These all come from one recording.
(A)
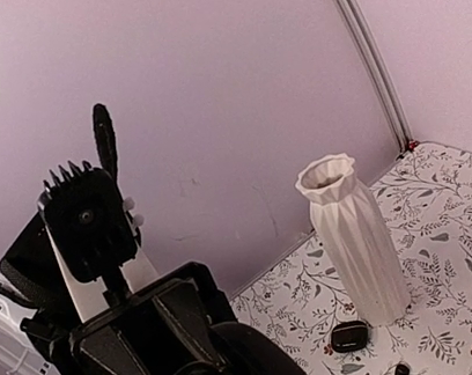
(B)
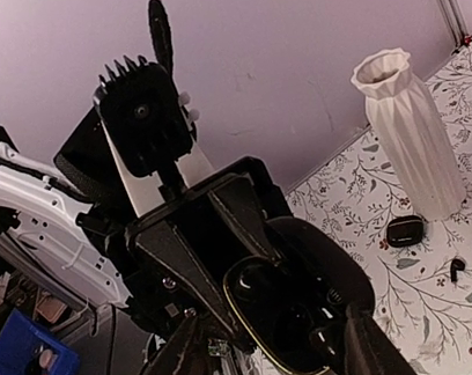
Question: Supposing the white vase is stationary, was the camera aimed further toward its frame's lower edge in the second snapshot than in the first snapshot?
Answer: yes

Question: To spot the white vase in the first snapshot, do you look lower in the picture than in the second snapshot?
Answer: yes

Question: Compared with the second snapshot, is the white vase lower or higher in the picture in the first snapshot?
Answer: lower

